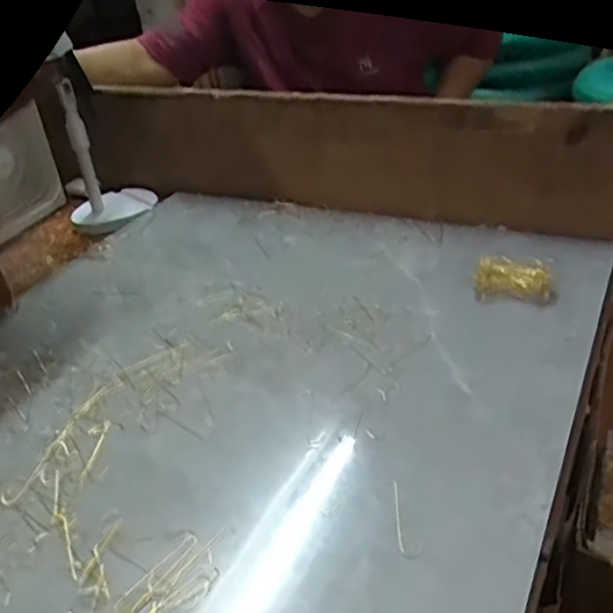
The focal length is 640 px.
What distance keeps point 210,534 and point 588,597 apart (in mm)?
302

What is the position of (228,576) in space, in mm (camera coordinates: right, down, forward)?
(-49, 169, 400)

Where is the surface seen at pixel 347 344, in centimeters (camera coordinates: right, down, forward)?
(3.8, 3.6, 59.8)

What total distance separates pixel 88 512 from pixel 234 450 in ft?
0.37

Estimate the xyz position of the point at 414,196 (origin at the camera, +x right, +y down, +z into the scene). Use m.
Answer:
(0.144, -0.147, 0.850)

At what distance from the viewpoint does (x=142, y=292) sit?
725 millimetres

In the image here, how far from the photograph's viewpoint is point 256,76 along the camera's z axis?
1.56 m

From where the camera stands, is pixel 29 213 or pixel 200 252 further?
pixel 29 213

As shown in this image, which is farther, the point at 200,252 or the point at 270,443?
the point at 200,252

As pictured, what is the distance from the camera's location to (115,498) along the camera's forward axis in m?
0.47

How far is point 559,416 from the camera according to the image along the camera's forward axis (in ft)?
1.60

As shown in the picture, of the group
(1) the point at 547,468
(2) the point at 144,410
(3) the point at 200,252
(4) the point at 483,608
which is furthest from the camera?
(3) the point at 200,252

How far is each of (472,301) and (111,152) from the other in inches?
26.56

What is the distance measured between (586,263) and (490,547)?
1.174 ft

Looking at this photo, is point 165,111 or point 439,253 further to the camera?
point 165,111

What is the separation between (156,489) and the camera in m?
0.47

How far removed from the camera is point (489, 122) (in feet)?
2.23

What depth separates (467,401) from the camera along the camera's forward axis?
0.51 m

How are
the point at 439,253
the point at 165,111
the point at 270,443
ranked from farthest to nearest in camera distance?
the point at 165,111, the point at 439,253, the point at 270,443

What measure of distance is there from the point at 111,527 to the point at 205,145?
666mm

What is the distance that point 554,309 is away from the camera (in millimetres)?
600

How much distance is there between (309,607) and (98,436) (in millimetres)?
239

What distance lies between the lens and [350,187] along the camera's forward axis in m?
0.91
